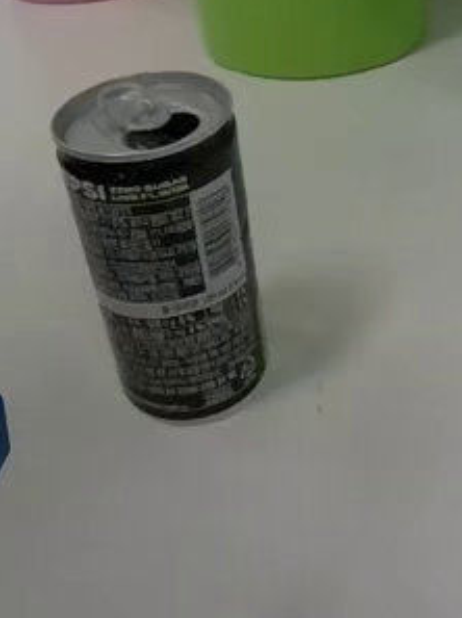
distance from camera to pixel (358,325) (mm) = 306
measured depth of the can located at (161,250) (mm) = 234
